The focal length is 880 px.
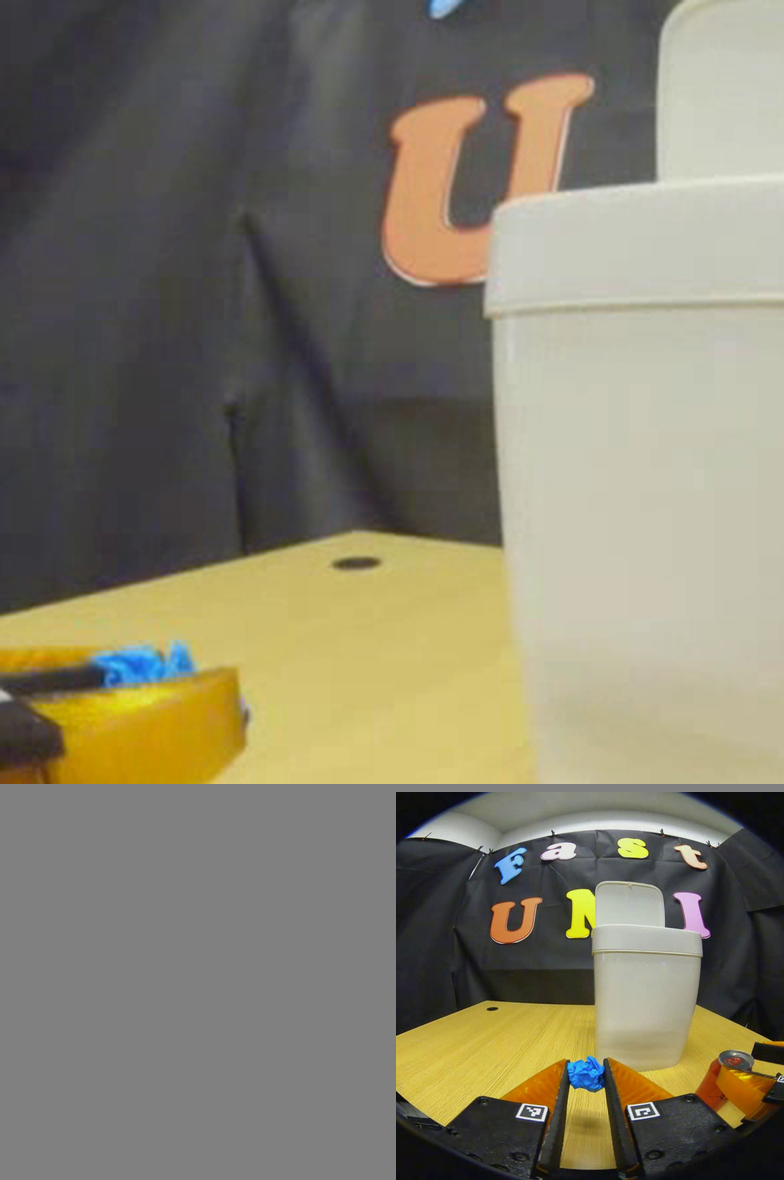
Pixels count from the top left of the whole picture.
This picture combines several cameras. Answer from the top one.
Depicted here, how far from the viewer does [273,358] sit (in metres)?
1.242

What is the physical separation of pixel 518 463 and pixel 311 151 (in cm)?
105.0

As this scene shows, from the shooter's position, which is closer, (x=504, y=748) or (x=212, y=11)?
(x=504, y=748)

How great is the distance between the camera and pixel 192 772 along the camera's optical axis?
0.629 feet

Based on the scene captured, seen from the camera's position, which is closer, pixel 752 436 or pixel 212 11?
pixel 752 436

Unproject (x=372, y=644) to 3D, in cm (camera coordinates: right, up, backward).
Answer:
(-2.6, -21.6, -65.1)

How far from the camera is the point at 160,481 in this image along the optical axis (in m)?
1.180

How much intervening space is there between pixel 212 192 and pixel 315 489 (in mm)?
515

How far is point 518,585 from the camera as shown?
0.322 meters

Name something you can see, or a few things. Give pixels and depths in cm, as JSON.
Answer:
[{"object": "bin", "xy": [748, 550], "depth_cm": 26.2}]

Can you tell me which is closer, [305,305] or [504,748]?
[504,748]

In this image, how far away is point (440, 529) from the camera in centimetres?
104.1

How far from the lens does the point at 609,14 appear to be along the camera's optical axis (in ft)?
3.076

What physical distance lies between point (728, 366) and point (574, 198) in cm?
9.1

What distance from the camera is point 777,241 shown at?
0.251 meters

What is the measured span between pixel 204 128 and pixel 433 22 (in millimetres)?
369

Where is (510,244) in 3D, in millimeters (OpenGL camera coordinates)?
(41, 62, -316)

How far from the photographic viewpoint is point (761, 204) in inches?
10.01
